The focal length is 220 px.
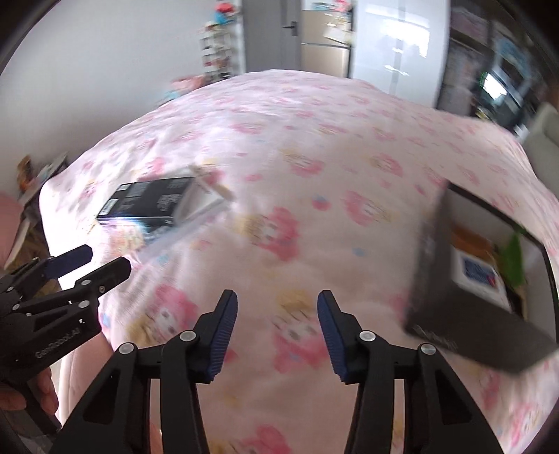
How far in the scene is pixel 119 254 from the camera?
273mm

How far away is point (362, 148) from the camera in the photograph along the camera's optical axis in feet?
1.57

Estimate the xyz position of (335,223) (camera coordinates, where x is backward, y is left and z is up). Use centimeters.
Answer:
(-32.2, -9.0, 2.4)

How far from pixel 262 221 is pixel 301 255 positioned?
8.1cm

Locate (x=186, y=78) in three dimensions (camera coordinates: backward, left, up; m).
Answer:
(-1.656, 0.947, 1.693)

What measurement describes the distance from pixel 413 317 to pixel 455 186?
24.7cm

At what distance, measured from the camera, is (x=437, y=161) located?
18.88 inches

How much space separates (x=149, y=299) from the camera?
0.23m

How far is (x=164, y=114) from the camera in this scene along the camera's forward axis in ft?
2.35

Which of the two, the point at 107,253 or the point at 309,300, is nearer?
the point at 309,300

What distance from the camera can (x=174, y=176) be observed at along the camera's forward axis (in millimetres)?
385

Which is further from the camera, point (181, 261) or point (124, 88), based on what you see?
point (124, 88)

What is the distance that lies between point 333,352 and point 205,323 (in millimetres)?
55

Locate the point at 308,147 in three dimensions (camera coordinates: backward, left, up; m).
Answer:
(-0.469, -0.075, 0.215)

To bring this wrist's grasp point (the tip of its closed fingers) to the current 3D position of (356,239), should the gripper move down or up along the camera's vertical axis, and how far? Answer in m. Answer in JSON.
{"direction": "up", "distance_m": 0.035}

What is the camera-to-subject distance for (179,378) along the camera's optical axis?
5.1cm

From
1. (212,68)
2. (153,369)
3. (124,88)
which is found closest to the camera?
(153,369)

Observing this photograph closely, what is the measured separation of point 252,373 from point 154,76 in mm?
2549

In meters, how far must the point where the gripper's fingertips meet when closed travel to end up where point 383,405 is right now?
0.09

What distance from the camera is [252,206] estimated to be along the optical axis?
1.118 feet

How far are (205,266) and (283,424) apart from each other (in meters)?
0.21

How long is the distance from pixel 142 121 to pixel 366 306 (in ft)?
3.45

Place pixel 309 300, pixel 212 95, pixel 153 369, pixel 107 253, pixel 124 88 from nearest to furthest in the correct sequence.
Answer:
pixel 153 369
pixel 309 300
pixel 107 253
pixel 212 95
pixel 124 88

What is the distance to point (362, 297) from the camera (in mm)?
248

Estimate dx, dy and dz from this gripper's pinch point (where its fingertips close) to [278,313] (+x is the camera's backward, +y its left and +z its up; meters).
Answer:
(-0.107, -0.002, -0.048)

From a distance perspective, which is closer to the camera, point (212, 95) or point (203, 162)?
point (203, 162)

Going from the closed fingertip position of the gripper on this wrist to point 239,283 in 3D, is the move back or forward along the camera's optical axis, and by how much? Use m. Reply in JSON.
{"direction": "forward", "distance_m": 0.128}
